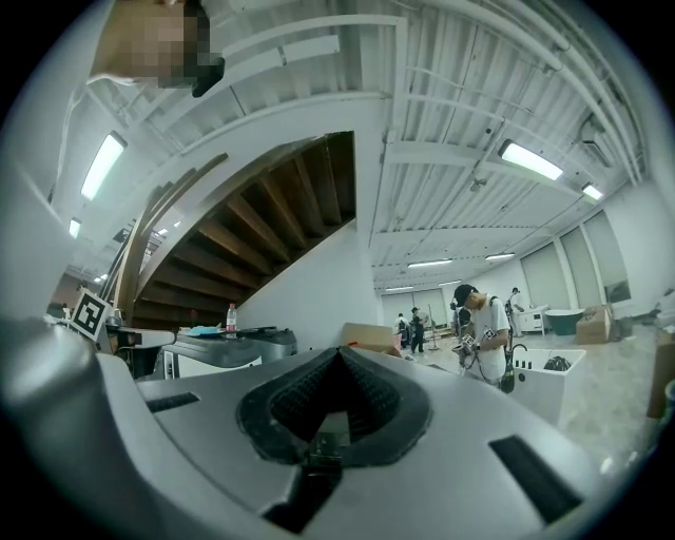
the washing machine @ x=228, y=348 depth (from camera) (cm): 66
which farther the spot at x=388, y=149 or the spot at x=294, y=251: spot at x=294, y=251
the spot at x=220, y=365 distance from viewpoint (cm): 57
